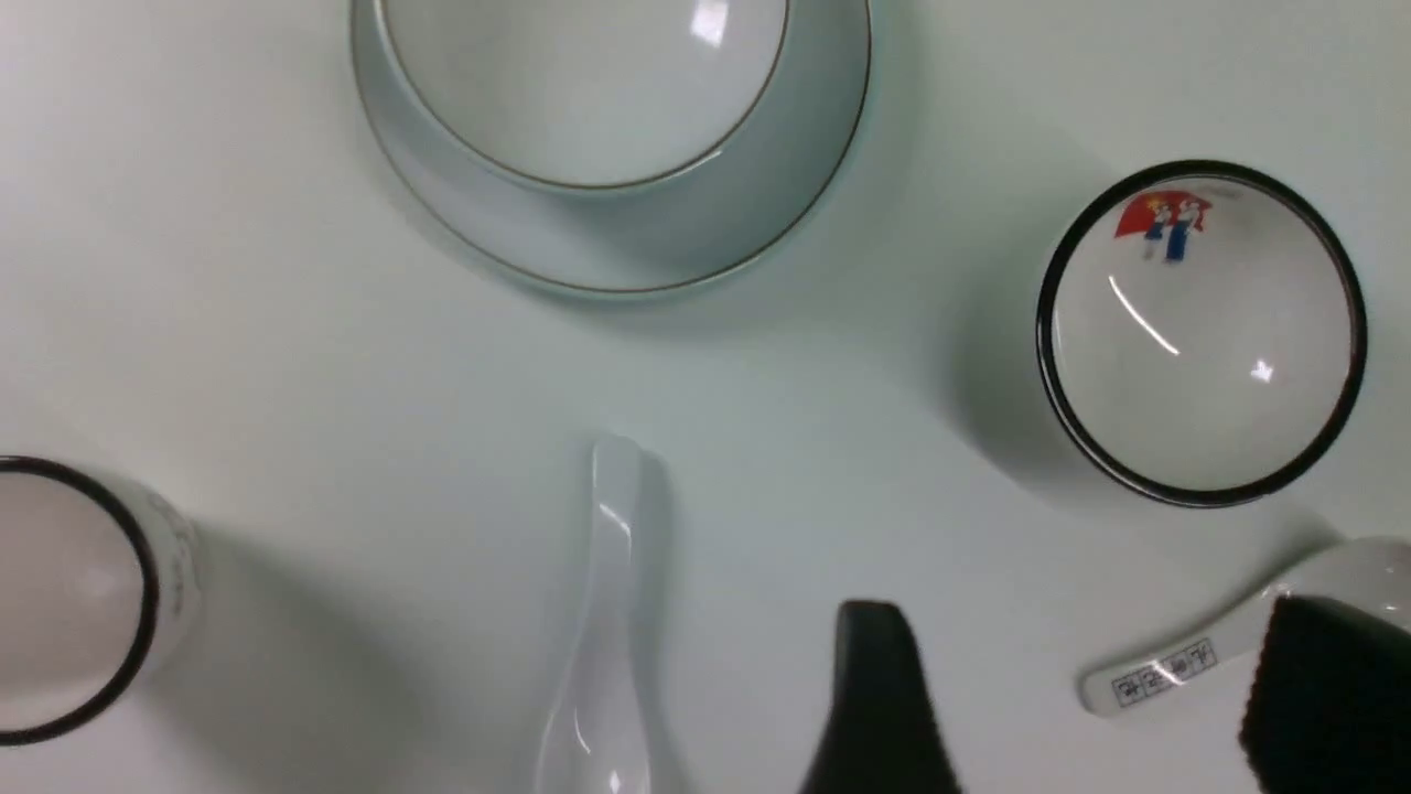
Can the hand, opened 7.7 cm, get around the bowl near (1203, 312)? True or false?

false

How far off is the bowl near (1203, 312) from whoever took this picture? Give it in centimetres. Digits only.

37

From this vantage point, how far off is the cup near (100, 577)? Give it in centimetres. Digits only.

30

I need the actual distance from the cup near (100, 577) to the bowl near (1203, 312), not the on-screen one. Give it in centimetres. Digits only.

38

